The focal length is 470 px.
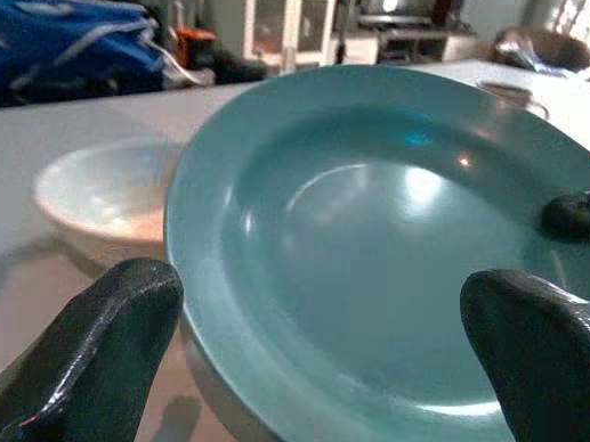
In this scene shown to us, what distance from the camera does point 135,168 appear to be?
341 mm

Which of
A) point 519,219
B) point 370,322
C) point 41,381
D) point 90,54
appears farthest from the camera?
point 90,54

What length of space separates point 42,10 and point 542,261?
71.2cm

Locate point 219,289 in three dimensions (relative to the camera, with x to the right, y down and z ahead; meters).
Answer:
(-0.025, 0.023, 0.151)

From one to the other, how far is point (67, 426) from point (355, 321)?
123 mm

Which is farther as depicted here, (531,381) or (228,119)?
(228,119)

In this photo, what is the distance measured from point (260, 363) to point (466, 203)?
0.130 metres

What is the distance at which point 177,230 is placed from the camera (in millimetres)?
149

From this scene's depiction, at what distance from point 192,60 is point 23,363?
84.2 cm

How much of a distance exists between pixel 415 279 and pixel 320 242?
41mm

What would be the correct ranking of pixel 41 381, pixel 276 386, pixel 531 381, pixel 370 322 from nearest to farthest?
pixel 41 381 < pixel 531 381 < pixel 276 386 < pixel 370 322

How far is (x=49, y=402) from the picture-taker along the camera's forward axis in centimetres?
5.7

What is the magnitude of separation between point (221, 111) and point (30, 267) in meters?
0.190

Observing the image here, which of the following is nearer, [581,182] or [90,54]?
[581,182]

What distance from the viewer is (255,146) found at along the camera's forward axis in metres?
0.189

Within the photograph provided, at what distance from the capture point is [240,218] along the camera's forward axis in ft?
0.578

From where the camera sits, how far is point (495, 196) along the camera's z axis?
223 mm

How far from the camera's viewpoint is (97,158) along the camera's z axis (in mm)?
325

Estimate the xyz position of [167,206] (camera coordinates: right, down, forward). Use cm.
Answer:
(-4.2, -0.5, 15.0)

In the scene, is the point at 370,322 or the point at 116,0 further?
the point at 116,0

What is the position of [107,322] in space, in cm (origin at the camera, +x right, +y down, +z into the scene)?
(-2.9, 1.6, 7.0)

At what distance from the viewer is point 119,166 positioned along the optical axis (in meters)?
0.335

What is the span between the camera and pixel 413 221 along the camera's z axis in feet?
0.667
